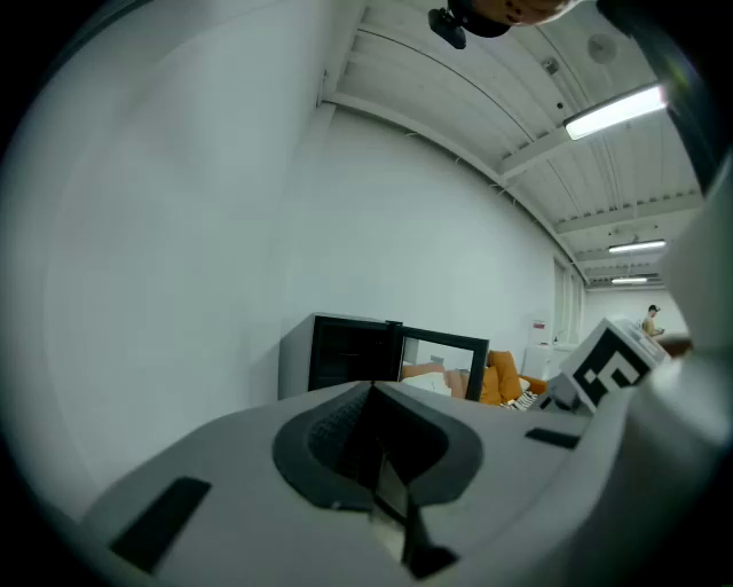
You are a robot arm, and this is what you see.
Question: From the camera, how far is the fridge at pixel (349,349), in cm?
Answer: 100.1 centimeters.

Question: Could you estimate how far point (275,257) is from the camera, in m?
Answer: 0.915 meters.

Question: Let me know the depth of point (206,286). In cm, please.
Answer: 41.2 centimeters.

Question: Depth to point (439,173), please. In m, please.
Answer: 1.477 meters.

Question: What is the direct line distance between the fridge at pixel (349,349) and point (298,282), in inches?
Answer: 20.0 inches.

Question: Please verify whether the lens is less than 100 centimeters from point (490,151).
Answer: Nope.

